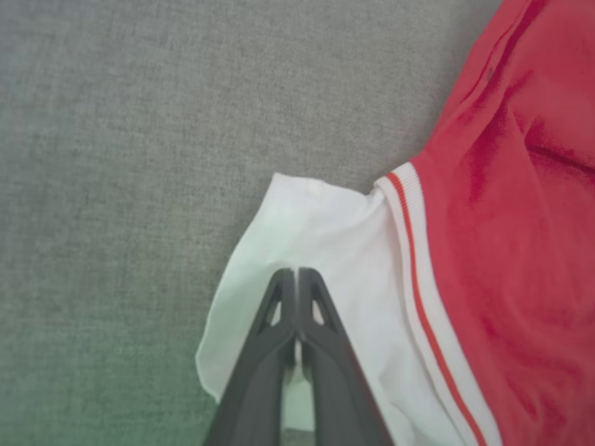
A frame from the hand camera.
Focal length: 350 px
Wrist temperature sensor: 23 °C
The white cloth at pixel (332,238) is less than 8 cm from camera, true? Reply YES or NO. NO
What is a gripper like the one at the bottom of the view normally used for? It is normally used for grasping and holding objects.
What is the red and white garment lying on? A grey fabric surface
depth check: the point at (578,303) vs the point at (8,267), which is farther
Answer in a sentence. Of the point at (578,303) and the point at (8,267), the one with the larger depth is the point at (578,303).
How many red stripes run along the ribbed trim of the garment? One stripe
Please tell me the depth of the point at (271,111) as seen from the camera. Answer in a sentence. Relative to the camera, the point at (271,111) sits at a depth of 13.6 cm.
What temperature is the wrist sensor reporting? 23 °C
